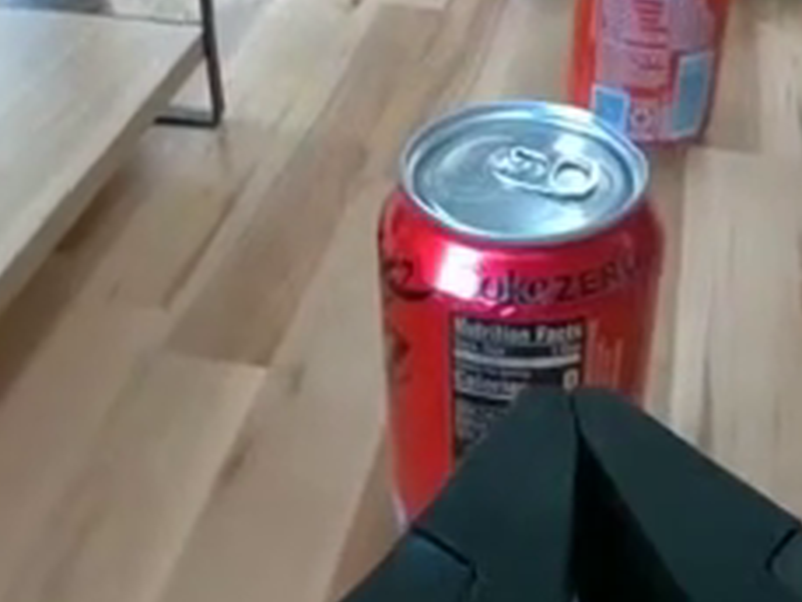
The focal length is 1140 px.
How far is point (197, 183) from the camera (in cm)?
46.8
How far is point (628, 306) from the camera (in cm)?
24.5
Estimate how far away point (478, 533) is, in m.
0.074
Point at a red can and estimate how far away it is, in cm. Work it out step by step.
Pixel: (523, 288)
Edges: (382, 315), (654, 298)
Apparent size = √((654 − 382)² + (315 − 298)²) = 273 px
Actual size ≈ 6.1 cm
Depth = focal length × actual size / apparent size = 1140 × 6.1 / 273 = 25.5 cm
